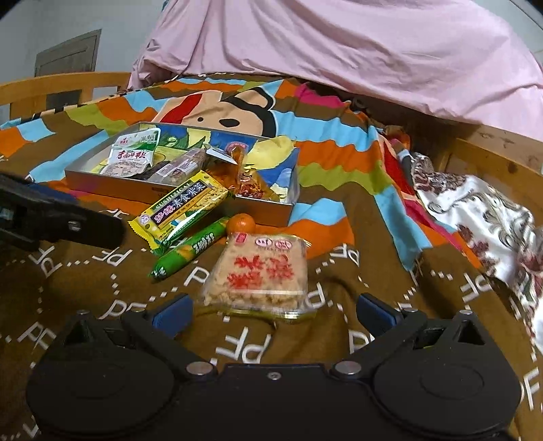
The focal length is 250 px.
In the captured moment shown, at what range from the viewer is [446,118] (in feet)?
1.694

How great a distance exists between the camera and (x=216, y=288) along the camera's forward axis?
17.5cm

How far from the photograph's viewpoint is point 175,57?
69.6 cm

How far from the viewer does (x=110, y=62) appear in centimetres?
95.3

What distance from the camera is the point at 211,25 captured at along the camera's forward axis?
703 millimetres

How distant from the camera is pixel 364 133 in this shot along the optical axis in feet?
1.812

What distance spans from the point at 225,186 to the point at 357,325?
245mm

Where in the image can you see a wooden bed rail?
(492, 156)

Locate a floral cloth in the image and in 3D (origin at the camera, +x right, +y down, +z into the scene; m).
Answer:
[482,217], at (0.298, -0.024, 0.275)

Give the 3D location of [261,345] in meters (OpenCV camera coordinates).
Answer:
(-0.009, 0.073, 0.156)

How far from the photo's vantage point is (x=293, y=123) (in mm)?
542

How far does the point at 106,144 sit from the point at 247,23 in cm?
67.8

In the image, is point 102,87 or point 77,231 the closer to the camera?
point 77,231

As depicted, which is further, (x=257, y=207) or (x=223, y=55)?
(x=223, y=55)

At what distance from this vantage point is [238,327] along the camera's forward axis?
0.166 metres

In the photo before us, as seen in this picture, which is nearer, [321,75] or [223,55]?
[321,75]

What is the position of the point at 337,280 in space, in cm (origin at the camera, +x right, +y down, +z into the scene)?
(4.9, 3.6, 19.3)

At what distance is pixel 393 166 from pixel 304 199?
0.773 feet

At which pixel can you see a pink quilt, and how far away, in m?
[356, 51], 0.548 m

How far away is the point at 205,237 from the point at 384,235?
21.5 centimetres

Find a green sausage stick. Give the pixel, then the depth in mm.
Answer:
(192,249), 222 mm

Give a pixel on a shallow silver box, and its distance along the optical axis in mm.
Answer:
[112,185], 282 mm

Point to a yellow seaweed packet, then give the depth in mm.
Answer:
(183,210), 248 mm
